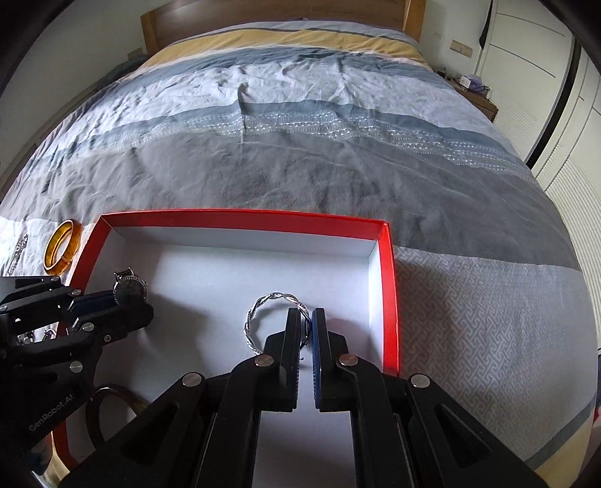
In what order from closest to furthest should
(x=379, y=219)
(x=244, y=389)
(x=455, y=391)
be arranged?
(x=244, y=389) → (x=455, y=391) → (x=379, y=219)

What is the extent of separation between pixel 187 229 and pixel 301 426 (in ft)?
0.43

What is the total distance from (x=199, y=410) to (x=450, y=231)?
0.20 metres

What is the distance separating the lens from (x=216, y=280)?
0.446 feet

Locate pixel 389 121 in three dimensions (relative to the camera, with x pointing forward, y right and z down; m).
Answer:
(0.266, 0.116, -0.186)

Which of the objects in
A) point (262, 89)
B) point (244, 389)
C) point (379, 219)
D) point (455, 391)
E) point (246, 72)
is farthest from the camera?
point (246, 72)

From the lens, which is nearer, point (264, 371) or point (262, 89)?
point (264, 371)

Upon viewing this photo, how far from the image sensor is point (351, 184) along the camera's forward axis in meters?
0.18

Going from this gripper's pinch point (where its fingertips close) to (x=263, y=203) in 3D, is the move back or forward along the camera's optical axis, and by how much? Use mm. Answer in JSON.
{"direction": "forward", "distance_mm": 39}

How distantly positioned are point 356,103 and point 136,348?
396mm

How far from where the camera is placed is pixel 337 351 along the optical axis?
3.42 inches

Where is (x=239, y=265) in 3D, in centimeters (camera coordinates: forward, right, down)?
(14.0, -4.1, 0.6)

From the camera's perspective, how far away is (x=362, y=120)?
25.8 cm

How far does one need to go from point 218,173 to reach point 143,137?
213 mm

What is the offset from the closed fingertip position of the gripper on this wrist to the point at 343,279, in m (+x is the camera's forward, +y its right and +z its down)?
(0.005, 0.021, -0.023)

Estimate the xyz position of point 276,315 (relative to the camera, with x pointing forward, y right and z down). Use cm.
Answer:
(12.6, -1.6, 3.3)

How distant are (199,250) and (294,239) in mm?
67

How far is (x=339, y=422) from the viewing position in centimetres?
9.7

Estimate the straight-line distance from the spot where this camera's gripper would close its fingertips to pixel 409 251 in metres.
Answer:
0.08

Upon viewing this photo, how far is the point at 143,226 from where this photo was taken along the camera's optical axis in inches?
5.10

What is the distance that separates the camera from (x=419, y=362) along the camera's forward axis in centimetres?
11.0

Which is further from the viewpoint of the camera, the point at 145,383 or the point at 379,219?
the point at 379,219

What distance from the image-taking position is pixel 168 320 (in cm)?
12.4

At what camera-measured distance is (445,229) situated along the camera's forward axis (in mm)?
160

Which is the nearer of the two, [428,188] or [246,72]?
[428,188]

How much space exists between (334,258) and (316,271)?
0.01 meters

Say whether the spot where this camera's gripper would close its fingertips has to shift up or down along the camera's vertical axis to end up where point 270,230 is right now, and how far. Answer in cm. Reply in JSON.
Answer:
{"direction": "up", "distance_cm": 5.0}
